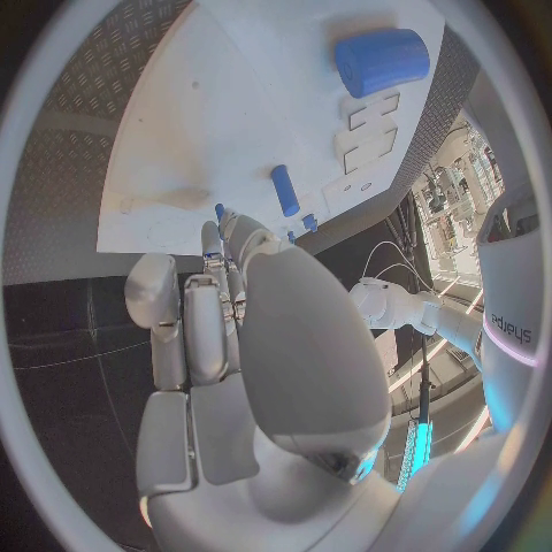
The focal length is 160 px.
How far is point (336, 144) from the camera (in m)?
0.13
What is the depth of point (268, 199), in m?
0.19
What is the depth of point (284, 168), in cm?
13.8
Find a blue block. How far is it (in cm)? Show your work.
Position in the image: (282, 183)
Endpoints: (277, 167), (293, 214)
Apparent span = sqrt((293 - 277)^2 + (214 - 167)^2) = 50 px
Real span: about 4.1 cm
Depth = focal length * real span / apparent span = 160 * 4.1 / 50 = 13.1 cm
